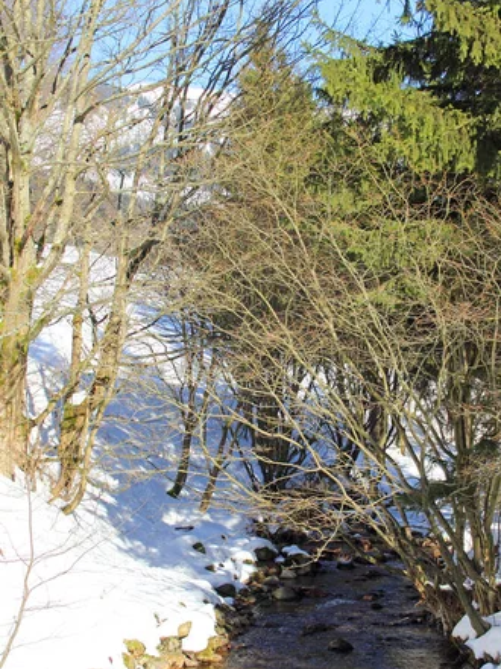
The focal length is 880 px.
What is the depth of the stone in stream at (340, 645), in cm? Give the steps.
Edges: (327, 646), (353, 649)
Actual size ≈ 34.6 cm
Size in the image = sqrt((353 - 327)^2 + (649 - 646)^2) = 26 px
Distance from the camera = focal length * actual size / size in the image = 880 * 34.6 / 26 = 1171.1 cm
